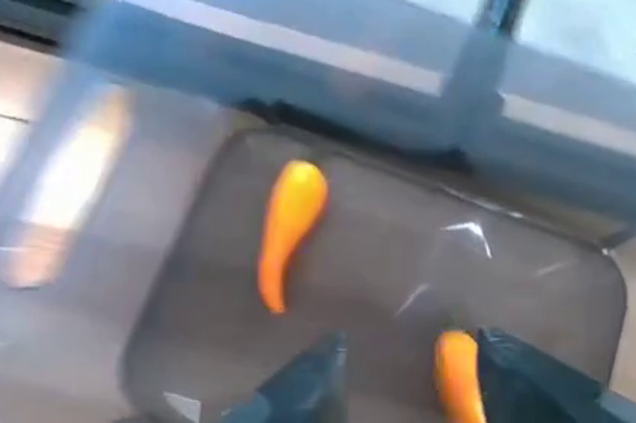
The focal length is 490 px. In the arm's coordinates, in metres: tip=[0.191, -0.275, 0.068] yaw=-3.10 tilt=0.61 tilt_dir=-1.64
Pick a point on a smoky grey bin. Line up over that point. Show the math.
Smoky grey bin: pixel (382, 294)
Going straight down, the gripper lands at: (389, 364)
Error right in the picture ≈ -0.003 m
Error up in the picture ≈ 0.026 m
Picture right, in the arm's axes = (cos(yaw), sin(yaw)) = (cos(-3.10), sin(-3.10)) = (-0.999, -0.042)
Picture up, in the arm's axes = (-sin(yaw), cos(yaw)) = (0.042, -0.999)
Move = error right * picture right + error up * picture up = -0.003 * (-0.999, -0.042) + 0.026 * (0.042, -0.999) = (0.004, -0.026) m
New position = tip + move = (0.191, -0.275) + (0.004, -0.026) = (0.195, -0.301) m
Length of the move = sqrt(0.004^2 + (-0.026)^2) = 0.026 m
Already lined up (within 0.02 m)? 0.026 >= 0.02, so no
